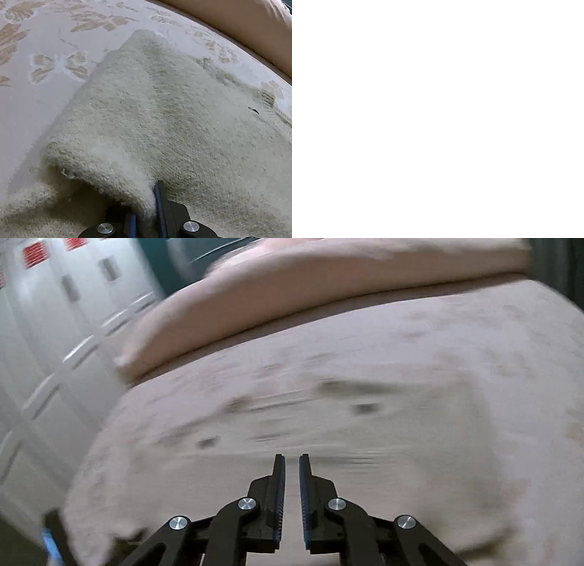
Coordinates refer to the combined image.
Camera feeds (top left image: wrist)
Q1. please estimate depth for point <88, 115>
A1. 12.5 centimeters

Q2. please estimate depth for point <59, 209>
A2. 9.4 centimeters

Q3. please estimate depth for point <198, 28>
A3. 42.7 centimeters

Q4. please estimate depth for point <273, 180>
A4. 15.7 centimeters

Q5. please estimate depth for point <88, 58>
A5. 19.6 centimeters

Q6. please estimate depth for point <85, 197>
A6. 10.5 centimeters

